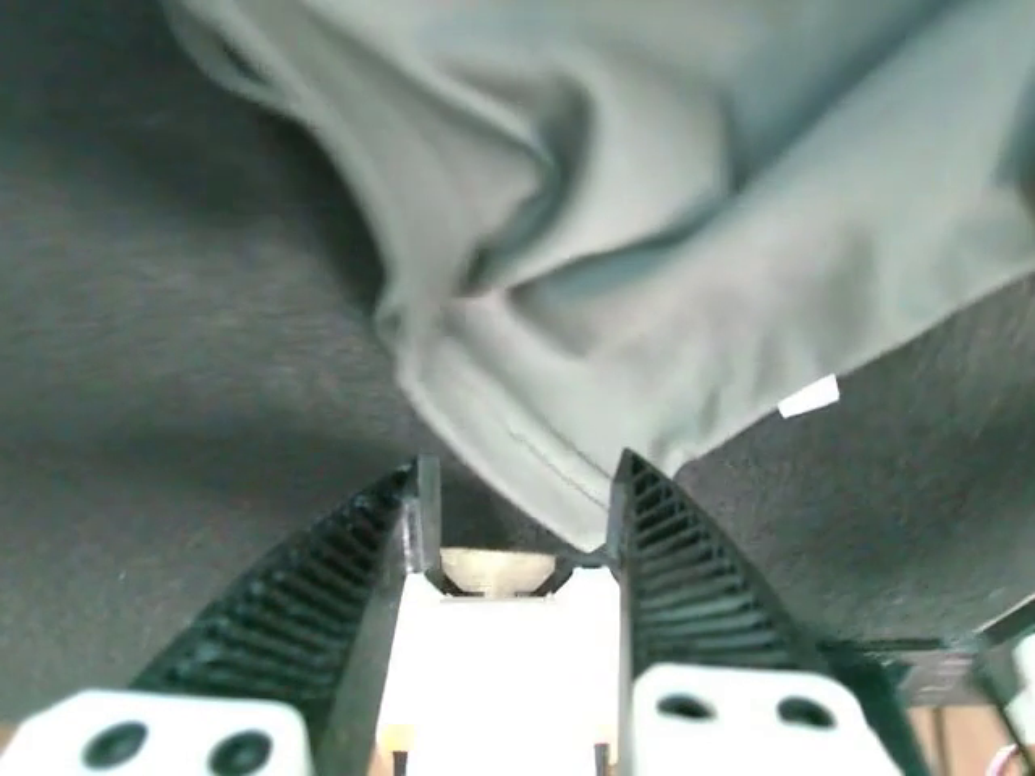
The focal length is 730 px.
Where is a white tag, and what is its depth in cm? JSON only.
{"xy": [809, 398], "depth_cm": 17.0}
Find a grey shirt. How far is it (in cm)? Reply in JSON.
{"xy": [694, 212], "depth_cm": 14.6}
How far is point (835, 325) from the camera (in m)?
0.153
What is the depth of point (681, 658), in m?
0.085
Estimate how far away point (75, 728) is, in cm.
7.0
